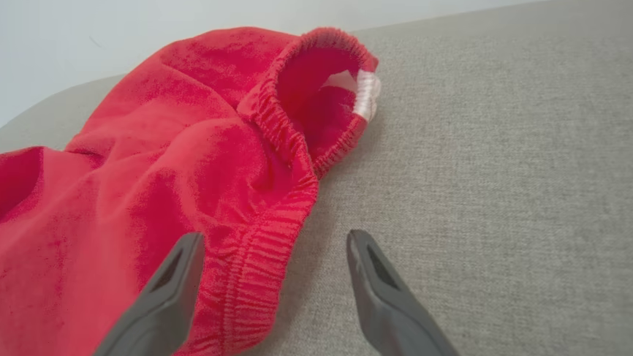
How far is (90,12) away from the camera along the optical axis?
63.3cm

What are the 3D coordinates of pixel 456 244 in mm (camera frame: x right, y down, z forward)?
(54, 26, 138)

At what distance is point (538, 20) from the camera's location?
10.85 inches

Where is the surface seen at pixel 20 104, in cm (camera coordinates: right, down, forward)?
(-70.6, -17.9, 82.4)

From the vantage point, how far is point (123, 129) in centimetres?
21.8

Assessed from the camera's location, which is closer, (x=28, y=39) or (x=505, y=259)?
(x=505, y=259)

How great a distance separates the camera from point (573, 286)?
0.383 ft

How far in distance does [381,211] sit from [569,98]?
11.3 cm

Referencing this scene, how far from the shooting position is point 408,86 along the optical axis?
0.778 ft

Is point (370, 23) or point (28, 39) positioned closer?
point (370, 23)

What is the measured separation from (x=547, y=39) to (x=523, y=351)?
0.699 feet

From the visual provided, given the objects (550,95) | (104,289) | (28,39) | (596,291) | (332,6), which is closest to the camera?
(596,291)

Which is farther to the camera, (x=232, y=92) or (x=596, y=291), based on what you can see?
(x=232, y=92)

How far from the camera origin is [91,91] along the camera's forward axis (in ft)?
1.51

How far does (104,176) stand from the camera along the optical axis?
7.15 inches

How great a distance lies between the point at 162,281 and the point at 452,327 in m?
0.09

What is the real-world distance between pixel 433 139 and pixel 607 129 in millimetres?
71

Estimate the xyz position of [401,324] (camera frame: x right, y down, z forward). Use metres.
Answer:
(0.018, 0.031, 0.074)

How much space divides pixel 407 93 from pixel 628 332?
16.4 centimetres

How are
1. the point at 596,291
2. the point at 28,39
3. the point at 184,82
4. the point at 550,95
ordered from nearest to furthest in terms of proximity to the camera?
the point at 596,291
the point at 550,95
the point at 184,82
the point at 28,39

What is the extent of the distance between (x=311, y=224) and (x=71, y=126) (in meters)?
0.34

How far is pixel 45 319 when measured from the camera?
152mm

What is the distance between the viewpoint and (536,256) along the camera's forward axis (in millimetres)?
127
